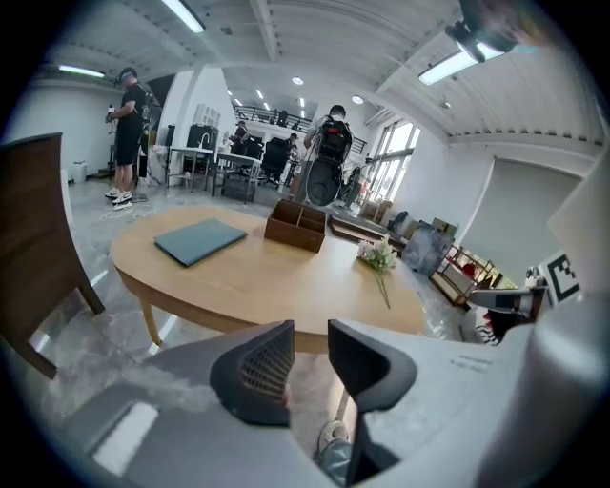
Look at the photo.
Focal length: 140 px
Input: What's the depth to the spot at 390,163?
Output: 4345 mm
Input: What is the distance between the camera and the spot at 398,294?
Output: 405 mm
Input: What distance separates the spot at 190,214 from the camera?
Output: 419 mm
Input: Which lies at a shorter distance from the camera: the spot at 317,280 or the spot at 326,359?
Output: the spot at 317,280
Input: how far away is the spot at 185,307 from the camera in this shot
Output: 185 mm
